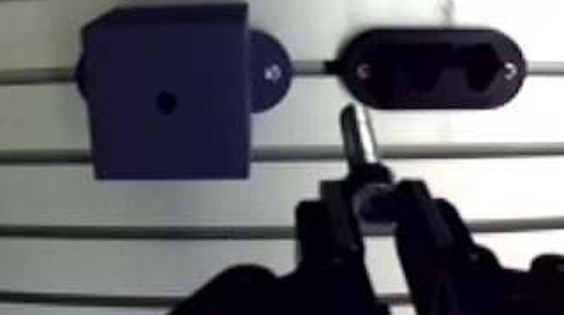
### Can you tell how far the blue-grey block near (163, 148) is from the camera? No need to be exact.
311 mm.

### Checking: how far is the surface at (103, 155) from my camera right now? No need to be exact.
312 mm.

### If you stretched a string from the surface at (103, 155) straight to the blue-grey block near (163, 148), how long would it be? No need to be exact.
29 mm.

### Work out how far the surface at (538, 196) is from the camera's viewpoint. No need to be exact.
398 mm.

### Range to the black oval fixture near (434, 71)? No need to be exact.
354 mm.

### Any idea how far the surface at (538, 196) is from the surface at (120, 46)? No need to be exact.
264 mm.

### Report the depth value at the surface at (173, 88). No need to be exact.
301 mm.

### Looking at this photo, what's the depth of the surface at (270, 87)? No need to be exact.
361 mm.

